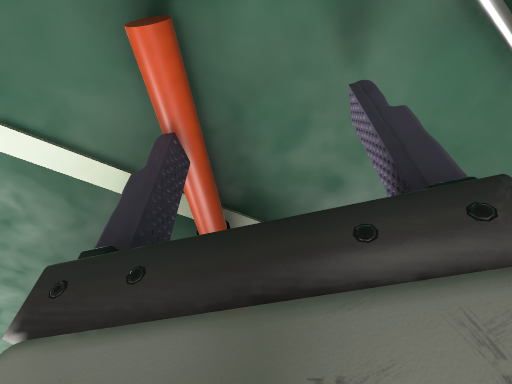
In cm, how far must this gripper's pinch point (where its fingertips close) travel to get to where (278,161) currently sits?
4.2

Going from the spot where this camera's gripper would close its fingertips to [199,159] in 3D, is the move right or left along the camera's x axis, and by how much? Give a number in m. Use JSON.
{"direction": "left", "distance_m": 0.034}

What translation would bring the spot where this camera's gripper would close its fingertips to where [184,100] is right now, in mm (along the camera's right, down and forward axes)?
(-37, -11, -5)

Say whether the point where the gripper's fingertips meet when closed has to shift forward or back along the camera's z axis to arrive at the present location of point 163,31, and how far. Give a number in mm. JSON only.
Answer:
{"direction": "back", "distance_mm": 25}

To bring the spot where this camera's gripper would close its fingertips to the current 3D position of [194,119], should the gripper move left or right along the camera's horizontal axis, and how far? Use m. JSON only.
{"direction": "left", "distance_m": 0.034}

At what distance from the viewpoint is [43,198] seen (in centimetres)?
20.8

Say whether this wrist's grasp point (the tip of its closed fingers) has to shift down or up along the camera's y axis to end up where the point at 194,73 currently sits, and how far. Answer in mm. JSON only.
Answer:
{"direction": "up", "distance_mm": 27}

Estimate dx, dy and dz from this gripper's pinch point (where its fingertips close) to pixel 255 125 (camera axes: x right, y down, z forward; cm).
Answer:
(-0.3, -0.5, 2.2)

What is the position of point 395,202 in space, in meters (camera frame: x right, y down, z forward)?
(0.029, 0.002, 0.062)

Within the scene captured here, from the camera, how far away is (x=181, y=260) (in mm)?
67

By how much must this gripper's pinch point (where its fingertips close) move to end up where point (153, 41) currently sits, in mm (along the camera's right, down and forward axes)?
(-45, -30, -25)

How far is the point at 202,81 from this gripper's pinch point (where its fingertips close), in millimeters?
39

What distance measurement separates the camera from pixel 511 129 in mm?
173

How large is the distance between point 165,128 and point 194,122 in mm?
15

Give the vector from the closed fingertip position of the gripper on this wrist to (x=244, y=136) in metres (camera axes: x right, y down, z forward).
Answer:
(-0.010, 0.000, 0.027)

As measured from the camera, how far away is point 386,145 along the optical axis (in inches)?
3.81

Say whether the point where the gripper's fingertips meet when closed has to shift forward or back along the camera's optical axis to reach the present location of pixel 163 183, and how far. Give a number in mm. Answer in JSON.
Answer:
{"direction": "back", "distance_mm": 22}

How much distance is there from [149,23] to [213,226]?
11.8cm

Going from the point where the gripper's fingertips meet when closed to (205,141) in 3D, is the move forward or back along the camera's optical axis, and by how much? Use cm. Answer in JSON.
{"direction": "forward", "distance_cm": 2.9}
